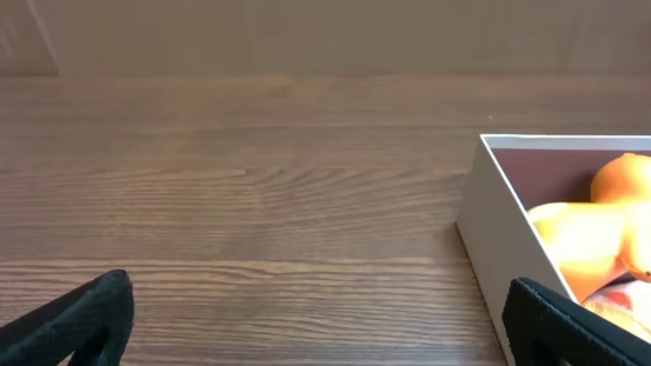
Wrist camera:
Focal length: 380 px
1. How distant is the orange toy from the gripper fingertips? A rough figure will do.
214 mm
